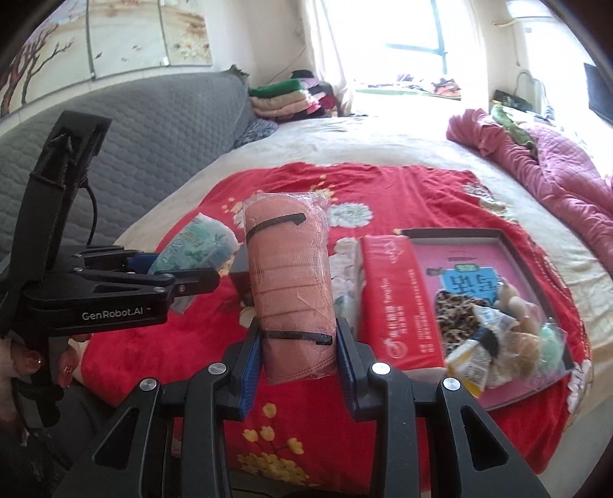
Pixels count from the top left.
Can I get the width of the pink mask roll? Report lengths in cm.
Somewhere near 3.7cm.

How far into the scene is the pink mask roll, counting from the camera? Report lengths in cm.
About 11.1cm from the camera.

